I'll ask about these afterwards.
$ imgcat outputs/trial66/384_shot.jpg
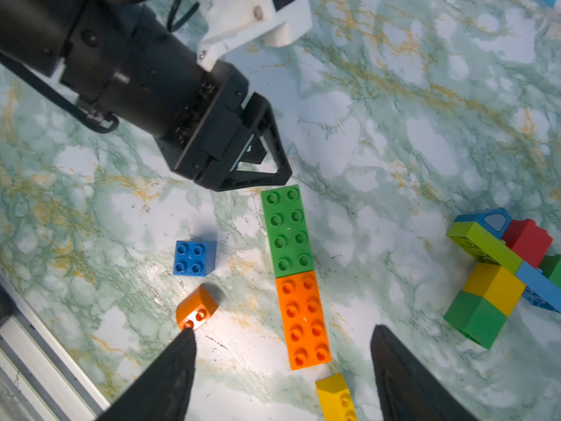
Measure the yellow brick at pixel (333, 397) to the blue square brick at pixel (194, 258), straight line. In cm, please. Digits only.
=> 19.1
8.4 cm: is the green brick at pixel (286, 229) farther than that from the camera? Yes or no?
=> yes
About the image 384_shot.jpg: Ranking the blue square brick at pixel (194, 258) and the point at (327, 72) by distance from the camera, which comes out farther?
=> point at (327, 72)
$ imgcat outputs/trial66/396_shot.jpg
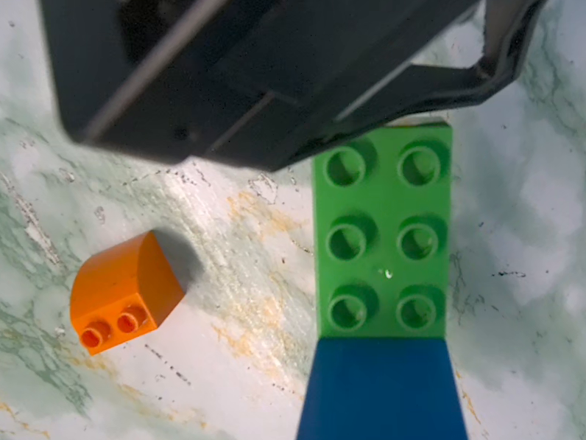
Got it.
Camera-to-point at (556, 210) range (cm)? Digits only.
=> 19.5
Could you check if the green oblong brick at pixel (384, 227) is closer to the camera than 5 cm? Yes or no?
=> no
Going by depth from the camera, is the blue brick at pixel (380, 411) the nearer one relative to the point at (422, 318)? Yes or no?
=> yes
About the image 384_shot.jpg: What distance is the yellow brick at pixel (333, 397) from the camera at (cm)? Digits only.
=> 24.0
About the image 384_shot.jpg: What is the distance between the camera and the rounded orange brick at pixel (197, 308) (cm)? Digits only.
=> 24.1
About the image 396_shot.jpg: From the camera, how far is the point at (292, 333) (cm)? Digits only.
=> 22.7
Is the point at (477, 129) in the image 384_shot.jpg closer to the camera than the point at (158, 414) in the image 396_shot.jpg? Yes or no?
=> no
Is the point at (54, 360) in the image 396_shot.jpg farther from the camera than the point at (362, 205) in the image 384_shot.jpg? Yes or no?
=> no
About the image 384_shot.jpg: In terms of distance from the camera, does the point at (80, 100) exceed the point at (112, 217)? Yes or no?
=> no
